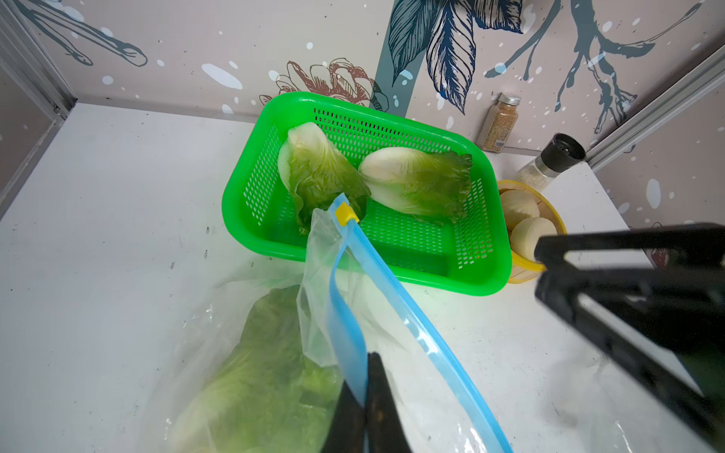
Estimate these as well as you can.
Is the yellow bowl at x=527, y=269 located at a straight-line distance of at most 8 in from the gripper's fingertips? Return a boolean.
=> false
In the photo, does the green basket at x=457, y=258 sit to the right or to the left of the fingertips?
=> right
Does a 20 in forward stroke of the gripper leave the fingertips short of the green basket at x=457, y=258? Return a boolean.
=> false
